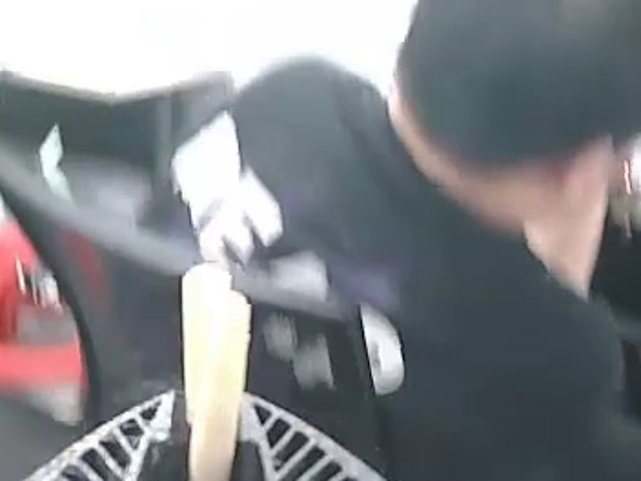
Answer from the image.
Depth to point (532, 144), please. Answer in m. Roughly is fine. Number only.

0.50

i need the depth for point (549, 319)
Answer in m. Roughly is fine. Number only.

0.58

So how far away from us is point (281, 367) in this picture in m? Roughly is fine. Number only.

0.58

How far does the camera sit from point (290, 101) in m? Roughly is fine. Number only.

0.60

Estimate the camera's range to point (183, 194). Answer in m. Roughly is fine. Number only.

0.63

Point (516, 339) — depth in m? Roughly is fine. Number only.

0.58

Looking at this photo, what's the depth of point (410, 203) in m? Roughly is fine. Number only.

0.56

